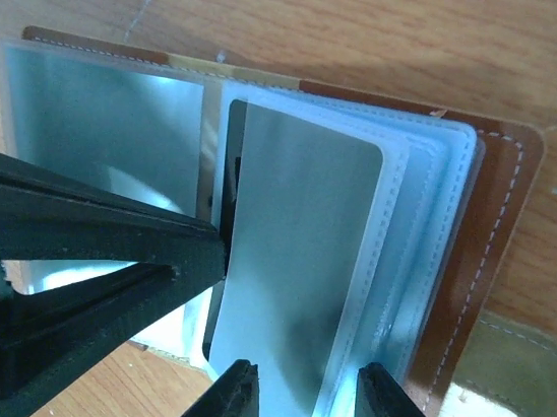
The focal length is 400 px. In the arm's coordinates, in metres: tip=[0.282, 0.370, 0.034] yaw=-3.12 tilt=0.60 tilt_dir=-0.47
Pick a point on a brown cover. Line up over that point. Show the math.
Brown cover: pixel (514, 144)
Where the gripper would land: (322, 367)
Gap right in the image ≈ 0.037 m
Gap up in the image ≈ 0.054 m
Image right, in the arm's axes = (cos(yaw), sin(yaw)) = (cos(-3.12), sin(-3.12)) = (-1.000, -0.022)
Image up, in the arm's axes = (-sin(yaw), cos(yaw)) = (0.022, -1.000)
Move = gap right × image right + gap up × image up = 0.037 × (-1.000, -0.022) + 0.054 × (0.022, -1.000) = (-0.036, -0.055) m
New position = tip + move = (0.282, 0.370) + (-0.036, -0.055) = (0.246, 0.315) m
Distance to move = √((-0.036)² + (-0.055)²) = 0.066 m
Lined up already (within 0.02 m)? 0.066 ≥ 0.02, so no
